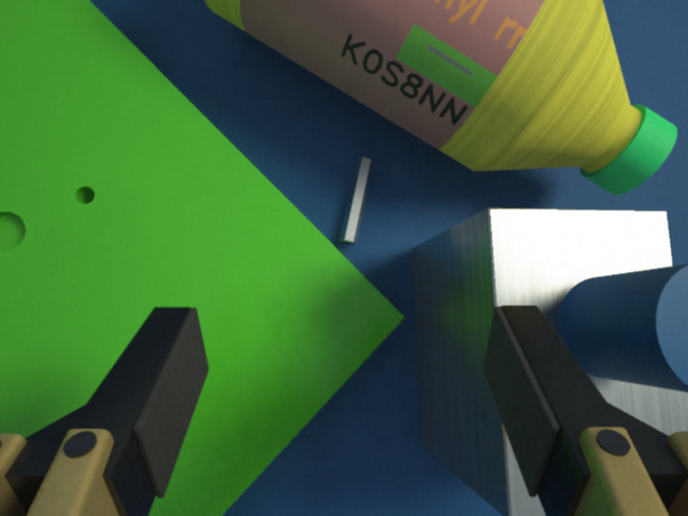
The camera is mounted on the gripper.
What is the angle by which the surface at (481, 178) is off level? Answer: 0 degrees
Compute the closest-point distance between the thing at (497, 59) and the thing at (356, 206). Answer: 17 mm
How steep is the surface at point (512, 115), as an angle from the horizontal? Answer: 53 degrees
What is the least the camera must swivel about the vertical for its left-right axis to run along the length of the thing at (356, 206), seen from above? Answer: 78 degrees
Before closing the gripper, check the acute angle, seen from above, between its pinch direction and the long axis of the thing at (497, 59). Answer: 30 degrees
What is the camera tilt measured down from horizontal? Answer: 78 degrees
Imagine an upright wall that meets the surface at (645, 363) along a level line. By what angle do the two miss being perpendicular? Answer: 90 degrees
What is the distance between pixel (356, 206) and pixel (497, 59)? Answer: 72 mm
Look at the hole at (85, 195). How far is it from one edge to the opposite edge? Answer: 6 mm
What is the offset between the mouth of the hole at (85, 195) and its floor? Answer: 7 mm
